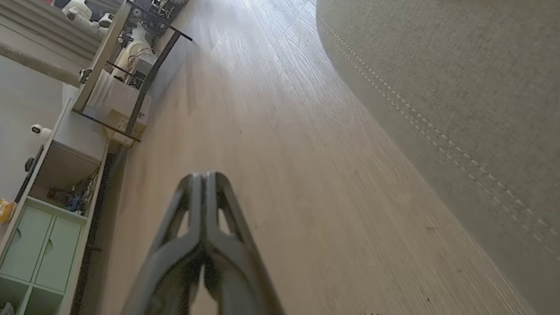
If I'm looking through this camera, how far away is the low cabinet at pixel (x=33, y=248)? Maybe 1.62 m.
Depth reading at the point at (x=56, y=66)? The point at (x=56, y=66) sits about 2.64 m away.
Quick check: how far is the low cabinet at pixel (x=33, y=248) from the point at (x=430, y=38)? Roughly 1.83 m.
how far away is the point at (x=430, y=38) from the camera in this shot I'd say 0.34 m.
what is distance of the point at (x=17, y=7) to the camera Roughly 3.06 m.
